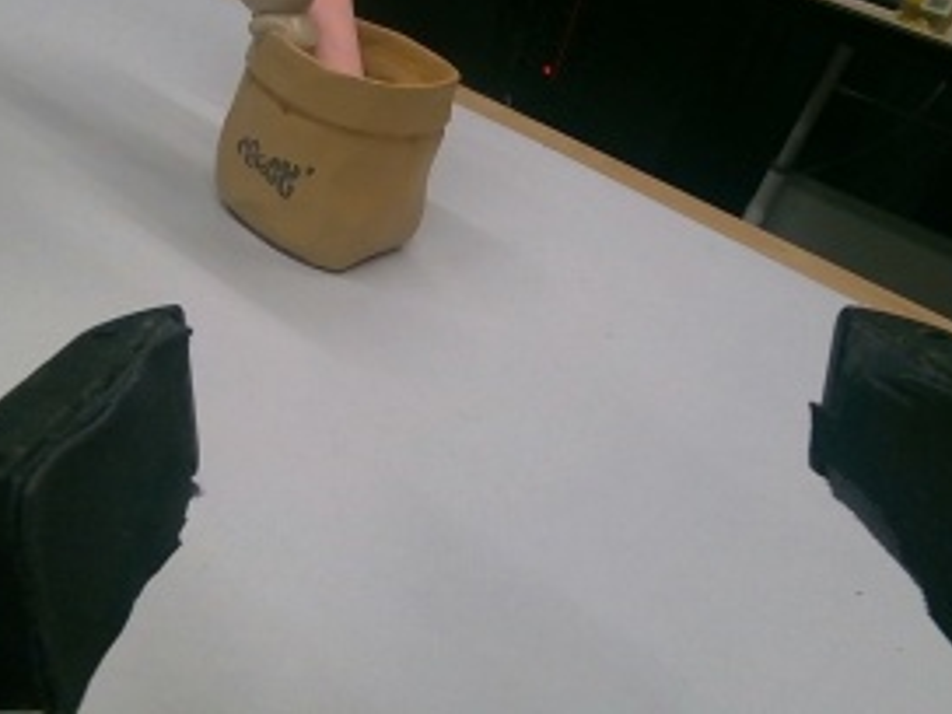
| breadth of the small tan pouch-shaped holder (centimeters) | 7.7 |
| distance from camera to the small tan pouch-shaped holder (centimeters) | 26.5 |
